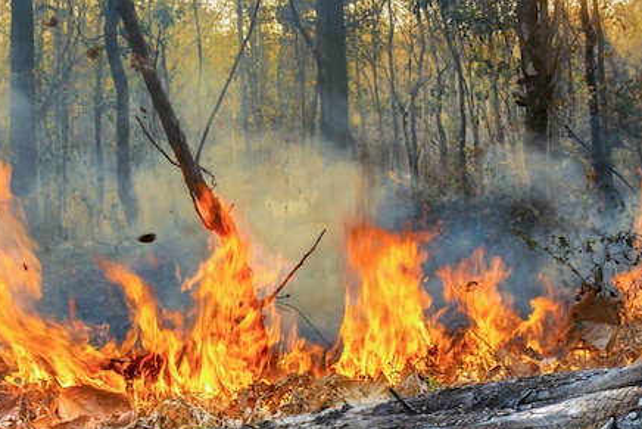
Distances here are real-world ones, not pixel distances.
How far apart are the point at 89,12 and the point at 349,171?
23.9m

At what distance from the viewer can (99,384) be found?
442 centimetres

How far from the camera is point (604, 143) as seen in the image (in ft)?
56.7

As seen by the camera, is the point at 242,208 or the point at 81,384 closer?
the point at 81,384

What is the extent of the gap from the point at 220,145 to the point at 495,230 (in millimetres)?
23453

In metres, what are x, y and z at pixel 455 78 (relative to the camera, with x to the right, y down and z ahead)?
(4.43, -4.46, 26.46)

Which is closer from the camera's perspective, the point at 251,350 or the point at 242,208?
the point at 251,350

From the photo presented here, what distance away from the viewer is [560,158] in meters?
12.7

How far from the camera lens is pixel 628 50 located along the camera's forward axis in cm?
2512

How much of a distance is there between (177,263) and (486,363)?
17.0 feet

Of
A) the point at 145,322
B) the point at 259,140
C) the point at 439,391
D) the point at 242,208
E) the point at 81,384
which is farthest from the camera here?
the point at 259,140

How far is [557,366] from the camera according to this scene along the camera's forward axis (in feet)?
15.3

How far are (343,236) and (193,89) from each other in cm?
3119

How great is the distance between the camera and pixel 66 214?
22.6 m

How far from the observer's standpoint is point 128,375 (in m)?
4.48

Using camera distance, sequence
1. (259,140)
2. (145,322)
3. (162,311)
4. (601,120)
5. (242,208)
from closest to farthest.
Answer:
(145,322)
(162,311)
(242,208)
(601,120)
(259,140)

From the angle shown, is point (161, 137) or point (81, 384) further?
point (161, 137)

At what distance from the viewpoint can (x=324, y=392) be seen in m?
4.10

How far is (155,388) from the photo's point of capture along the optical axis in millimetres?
4393

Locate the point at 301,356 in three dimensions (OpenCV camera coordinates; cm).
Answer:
(-14, 97, 542)

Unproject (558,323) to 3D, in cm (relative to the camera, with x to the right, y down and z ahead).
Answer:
(185, 85, 626)

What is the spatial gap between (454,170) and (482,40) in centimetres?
239

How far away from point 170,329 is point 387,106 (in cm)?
2524
